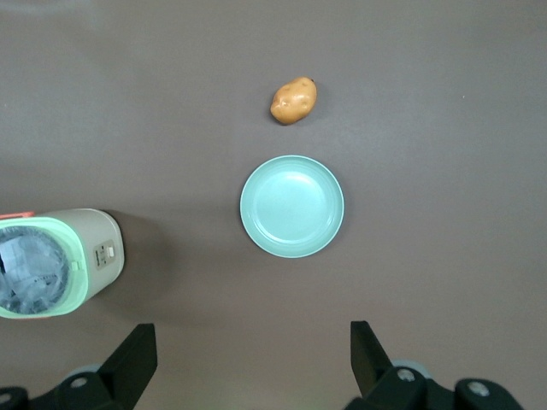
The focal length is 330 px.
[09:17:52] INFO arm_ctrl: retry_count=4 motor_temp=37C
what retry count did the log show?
4 retries
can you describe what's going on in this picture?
a round turquoise plate sits on a plain grey surface with a potato just beyond it. off to the left there's a white and mint green appliance-like object, partly cut off by the edge. two black gripper fingers poke in from the bottom.
Check whether the distance from the camera to the plate seen at column 291, row 207 exceeds 1.6 metres. (yes/no)
No
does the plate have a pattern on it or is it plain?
plain, no pattern
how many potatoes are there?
there's just one potato.
